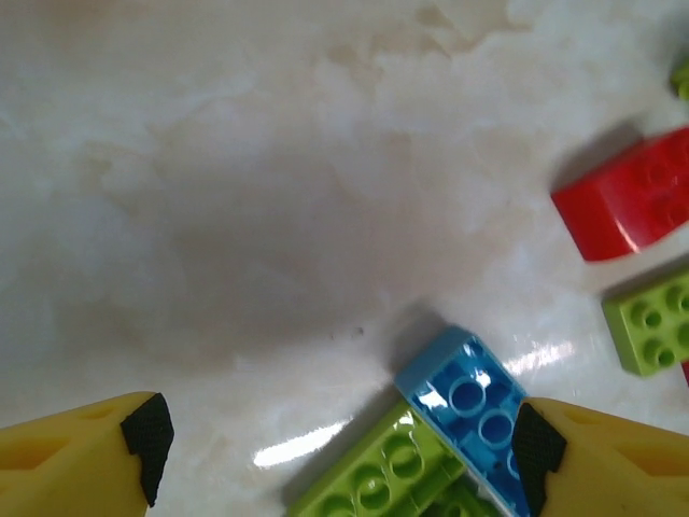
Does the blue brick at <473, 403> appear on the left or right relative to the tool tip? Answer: right
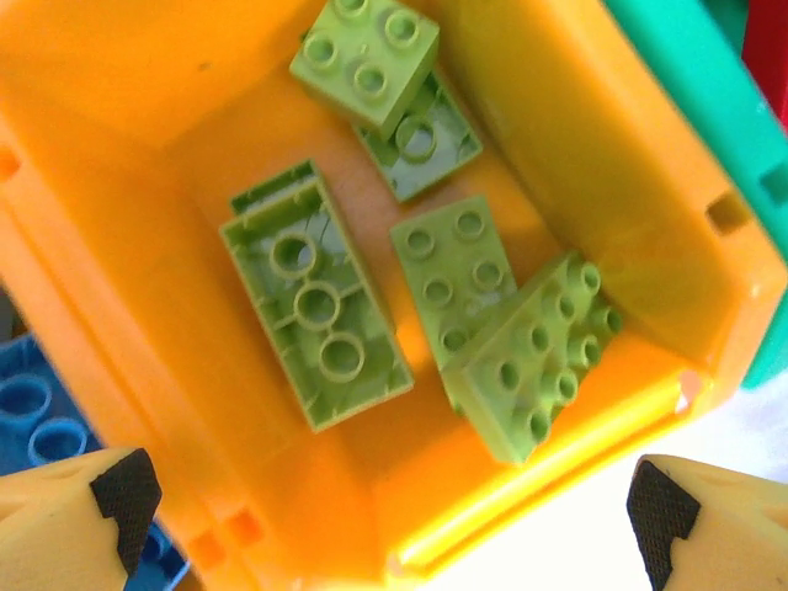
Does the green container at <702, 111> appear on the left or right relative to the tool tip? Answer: right
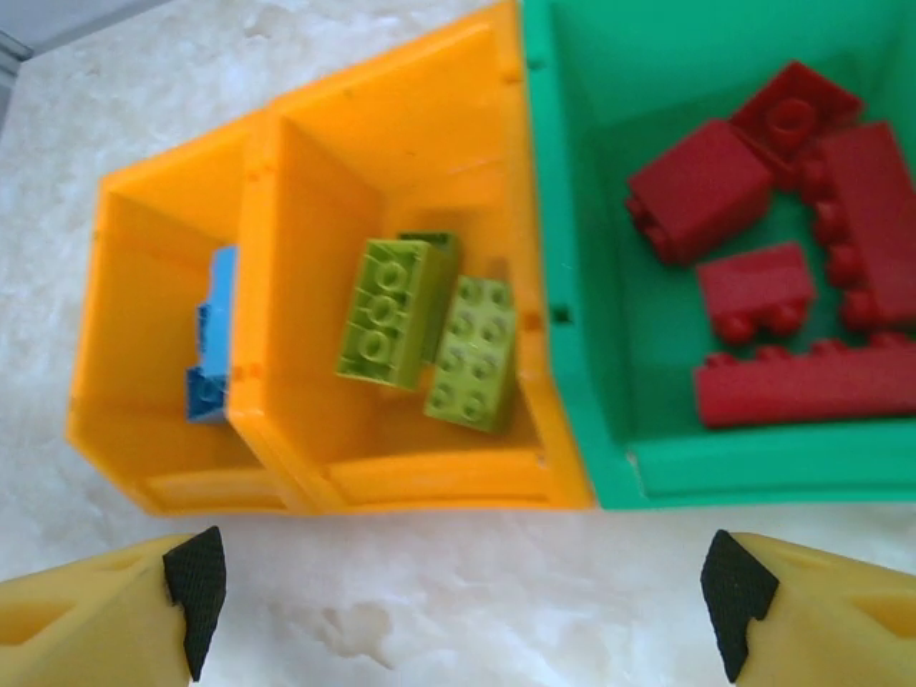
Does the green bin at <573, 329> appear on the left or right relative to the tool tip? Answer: right
